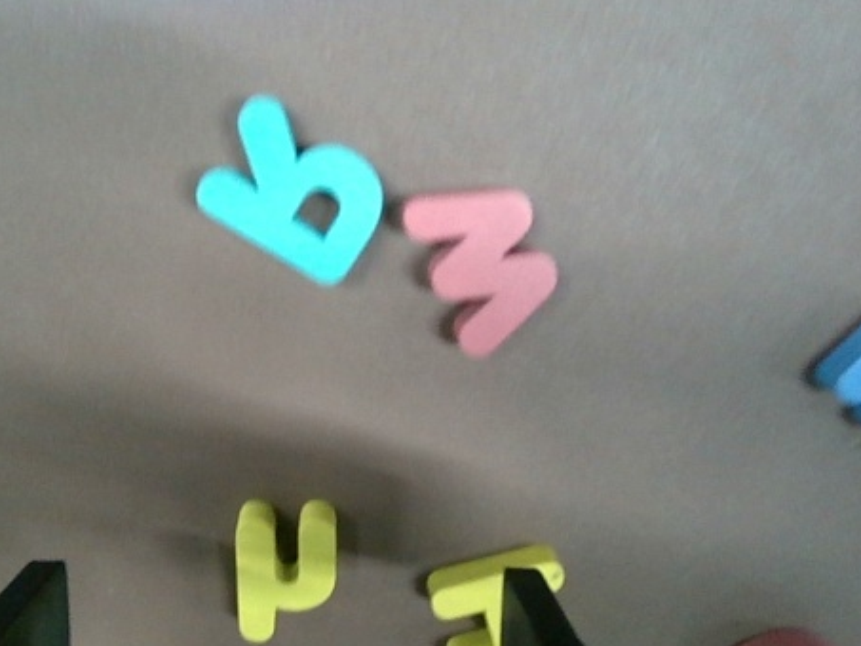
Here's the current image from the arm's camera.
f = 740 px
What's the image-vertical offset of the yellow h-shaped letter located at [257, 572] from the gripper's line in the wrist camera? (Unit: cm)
It's 0.4 cm up.
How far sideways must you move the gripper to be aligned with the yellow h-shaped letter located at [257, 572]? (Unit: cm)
It comes to 0.7 cm to the left.
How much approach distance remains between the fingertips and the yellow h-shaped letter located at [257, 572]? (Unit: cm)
I'd say 0.7 cm.
